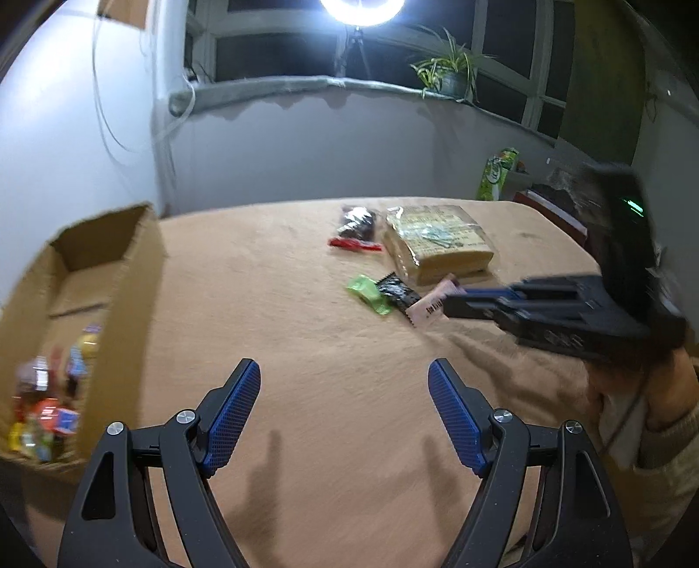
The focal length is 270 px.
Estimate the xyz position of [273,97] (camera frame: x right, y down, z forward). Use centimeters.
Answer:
(-18.3, -50.1, 54.7)

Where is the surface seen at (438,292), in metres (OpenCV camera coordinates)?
(0.073, 0.001, 0.201)

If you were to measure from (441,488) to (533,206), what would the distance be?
962mm

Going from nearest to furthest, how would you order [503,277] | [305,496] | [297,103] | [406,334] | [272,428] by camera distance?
[305,496] < [272,428] < [406,334] < [503,277] < [297,103]

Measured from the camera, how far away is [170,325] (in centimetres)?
18.6

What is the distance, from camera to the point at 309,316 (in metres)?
0.210

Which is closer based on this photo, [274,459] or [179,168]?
[274,459]

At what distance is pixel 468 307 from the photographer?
173 mm

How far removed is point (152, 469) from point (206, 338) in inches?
4.21

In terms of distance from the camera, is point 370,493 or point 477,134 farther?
point 477,134

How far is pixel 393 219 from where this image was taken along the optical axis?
0.893 ft

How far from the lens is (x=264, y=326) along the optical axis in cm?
19.8

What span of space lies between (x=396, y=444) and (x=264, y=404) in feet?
0.275

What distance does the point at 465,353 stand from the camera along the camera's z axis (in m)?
0.193

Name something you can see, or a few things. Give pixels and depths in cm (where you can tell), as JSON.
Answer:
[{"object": "ring light", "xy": [356, 8]}, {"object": "green carton", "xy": [498, 173], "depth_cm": 82.2}, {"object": "tan tablecloth", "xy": [305, 349], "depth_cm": 18.7}, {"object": "cardboard box", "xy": [127, 279], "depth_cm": 14.6}, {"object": "dark red-edged bag", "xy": [358, 227], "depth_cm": 28.5}, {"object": "large wrapped yellow pack", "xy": [441, 240], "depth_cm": 24.7}]

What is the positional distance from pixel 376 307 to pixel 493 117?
38.18 inches

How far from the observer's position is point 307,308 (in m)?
0.217

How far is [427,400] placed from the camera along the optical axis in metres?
0.162
